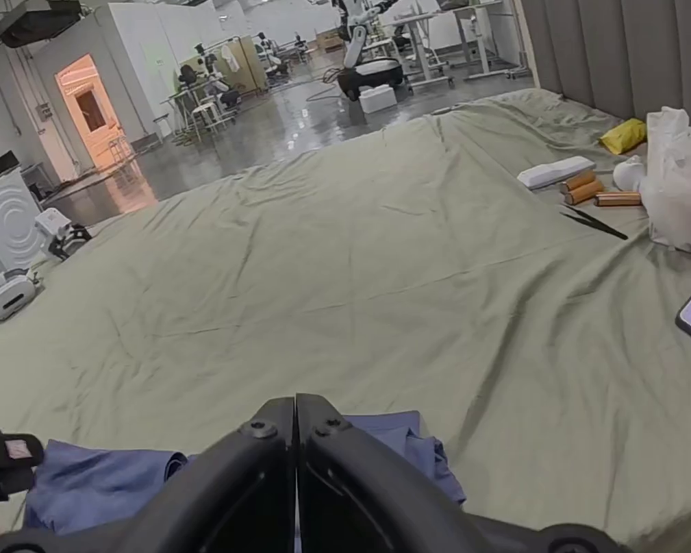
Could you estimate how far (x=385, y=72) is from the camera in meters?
3.681

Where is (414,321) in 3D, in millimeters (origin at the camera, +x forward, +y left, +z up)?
(467, -84, -54)

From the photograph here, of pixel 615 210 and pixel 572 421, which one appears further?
pixel 615 210

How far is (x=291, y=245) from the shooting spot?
70.5cm

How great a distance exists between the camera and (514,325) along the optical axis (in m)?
0.412

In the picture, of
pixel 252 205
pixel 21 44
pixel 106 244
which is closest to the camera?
pixel 252 205

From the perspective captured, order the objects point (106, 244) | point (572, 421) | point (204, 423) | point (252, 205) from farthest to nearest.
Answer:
point (106, 244) → point (252, 205) → point (204, 423) → point (572, 421)

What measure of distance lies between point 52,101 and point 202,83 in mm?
3295

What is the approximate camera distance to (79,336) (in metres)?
0.640

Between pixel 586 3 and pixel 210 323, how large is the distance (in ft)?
3.289

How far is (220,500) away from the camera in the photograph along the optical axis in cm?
6.6

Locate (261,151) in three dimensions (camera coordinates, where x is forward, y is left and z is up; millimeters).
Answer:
(3493, 783, 1177)

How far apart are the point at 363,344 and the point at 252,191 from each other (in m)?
0.695

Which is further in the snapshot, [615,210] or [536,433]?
[615,210]

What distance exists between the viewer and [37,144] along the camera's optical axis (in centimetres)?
557.8

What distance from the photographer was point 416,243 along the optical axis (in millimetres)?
597

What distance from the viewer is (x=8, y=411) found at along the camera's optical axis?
1.616ft

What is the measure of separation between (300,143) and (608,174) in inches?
120.10

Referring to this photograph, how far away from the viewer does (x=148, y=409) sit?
0.450 meters

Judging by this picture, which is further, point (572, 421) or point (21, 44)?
point (21, 44)

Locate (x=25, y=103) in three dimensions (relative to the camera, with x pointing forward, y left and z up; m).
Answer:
(5.120, 5.996, 3.143)

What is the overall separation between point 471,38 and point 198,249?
4.650m

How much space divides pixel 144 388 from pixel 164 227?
64.0 cm
